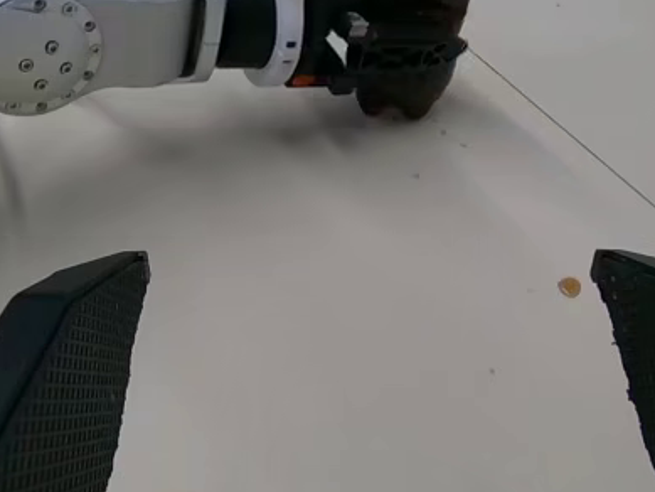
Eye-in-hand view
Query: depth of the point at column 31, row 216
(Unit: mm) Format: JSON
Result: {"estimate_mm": 315}
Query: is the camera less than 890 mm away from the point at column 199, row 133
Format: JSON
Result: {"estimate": true}
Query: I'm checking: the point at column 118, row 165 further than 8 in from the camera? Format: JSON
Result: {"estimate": true}
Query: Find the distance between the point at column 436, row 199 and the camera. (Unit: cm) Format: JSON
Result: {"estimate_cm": 35.4}
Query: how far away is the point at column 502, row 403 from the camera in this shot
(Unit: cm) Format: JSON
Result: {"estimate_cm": 26.5}
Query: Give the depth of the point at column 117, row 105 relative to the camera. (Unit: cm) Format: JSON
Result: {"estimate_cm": 38.7}
